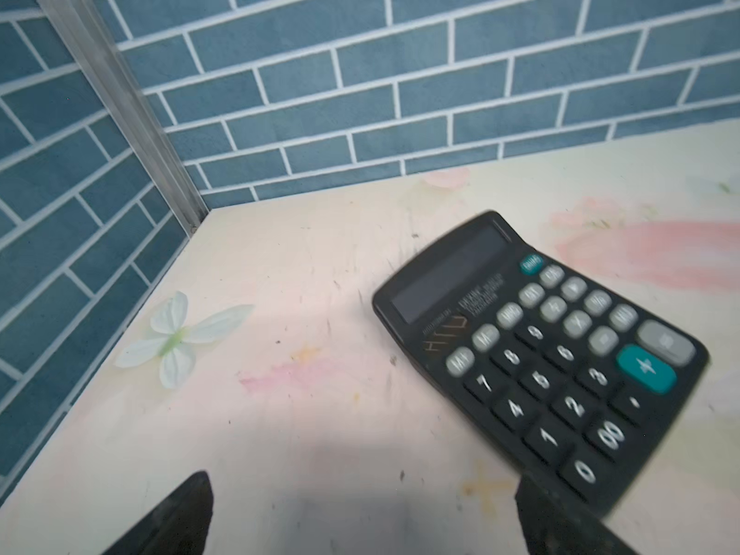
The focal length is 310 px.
The black calculator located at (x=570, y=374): still ahead of the fingertips after they advance 130 millimetres in the direction they face?
no
If the jaws kept going straight ahead, would they pass within 50 millimetres of the black calculator?
no
